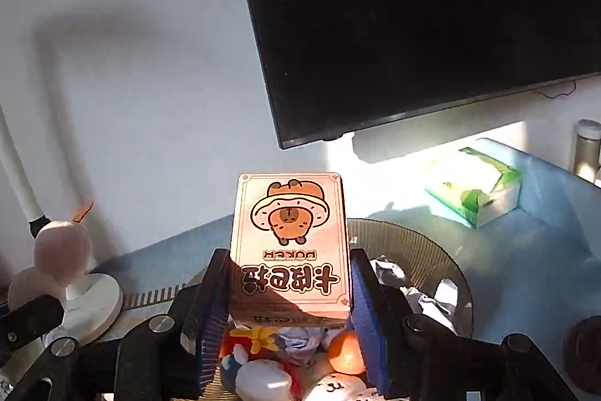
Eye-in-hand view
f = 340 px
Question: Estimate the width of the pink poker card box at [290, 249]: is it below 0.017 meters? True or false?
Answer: false

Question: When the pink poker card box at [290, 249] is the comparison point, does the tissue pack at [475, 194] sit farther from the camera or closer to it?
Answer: farther

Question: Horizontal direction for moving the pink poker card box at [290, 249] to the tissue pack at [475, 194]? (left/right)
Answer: right

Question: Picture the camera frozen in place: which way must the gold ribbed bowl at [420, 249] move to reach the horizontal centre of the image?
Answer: left

